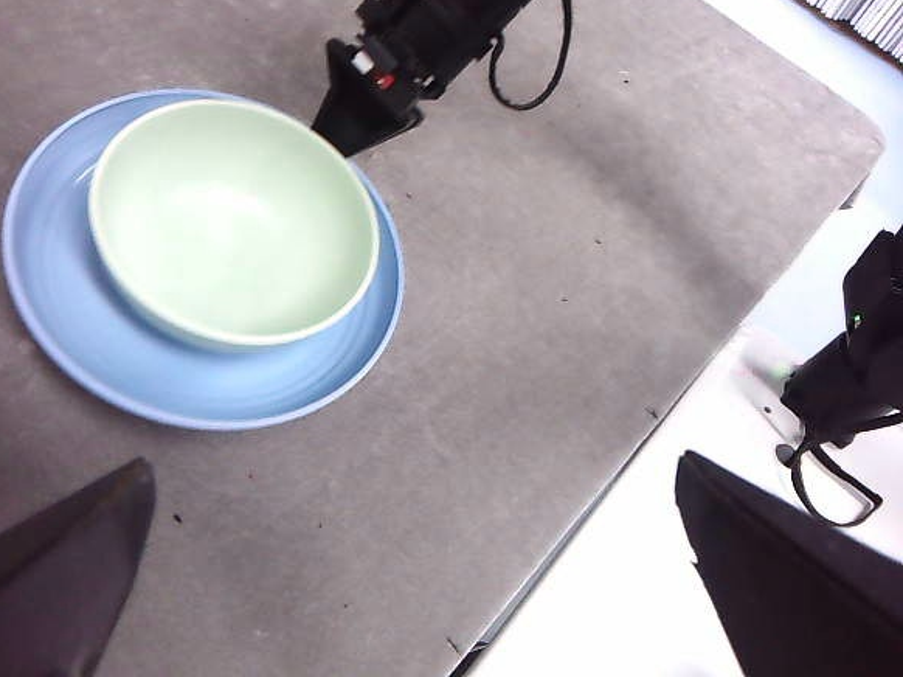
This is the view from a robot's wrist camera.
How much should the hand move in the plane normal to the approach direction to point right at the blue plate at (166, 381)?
13.9 cm left, then 10.4 cm down
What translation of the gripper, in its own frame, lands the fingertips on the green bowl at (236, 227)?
11.4 cm left, then 3.7 cm down, then 32.3 cm forward
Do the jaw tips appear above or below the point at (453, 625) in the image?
above
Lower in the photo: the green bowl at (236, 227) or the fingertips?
the fingertips
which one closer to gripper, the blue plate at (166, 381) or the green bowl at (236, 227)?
the blue plate
